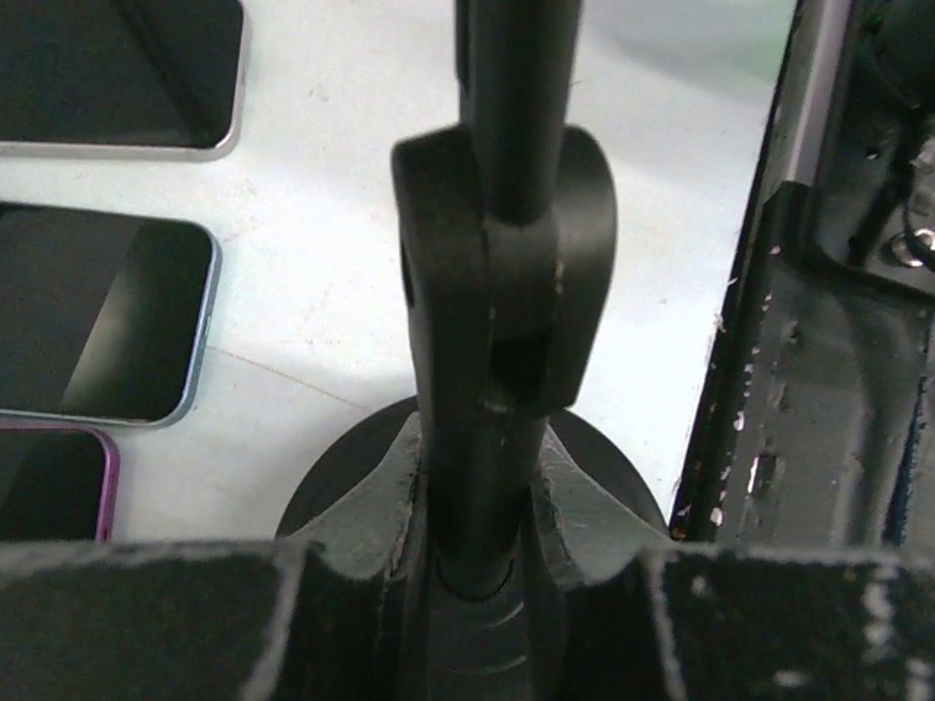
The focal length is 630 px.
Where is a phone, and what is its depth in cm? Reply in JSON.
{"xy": [43, 303], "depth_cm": 20.3}
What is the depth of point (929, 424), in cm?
21.4
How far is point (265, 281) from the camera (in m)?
0.22
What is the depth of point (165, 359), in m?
0.20
